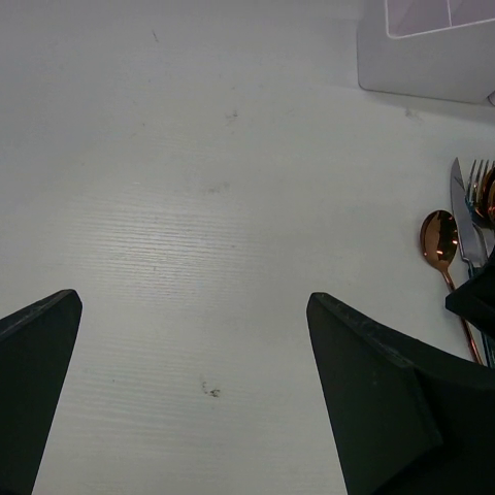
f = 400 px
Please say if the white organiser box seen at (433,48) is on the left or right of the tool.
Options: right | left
right
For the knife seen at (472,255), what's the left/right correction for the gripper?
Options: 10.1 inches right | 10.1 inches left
10.1 inches right
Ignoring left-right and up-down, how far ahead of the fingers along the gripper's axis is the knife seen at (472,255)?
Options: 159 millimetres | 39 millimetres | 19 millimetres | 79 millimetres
159 millimetres
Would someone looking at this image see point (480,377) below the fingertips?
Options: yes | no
yes
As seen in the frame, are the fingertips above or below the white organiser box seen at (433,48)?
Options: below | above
below
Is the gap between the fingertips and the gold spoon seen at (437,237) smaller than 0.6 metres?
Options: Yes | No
Yes
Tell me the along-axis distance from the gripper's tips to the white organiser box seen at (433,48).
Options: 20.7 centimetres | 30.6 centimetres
30.6 centimetres
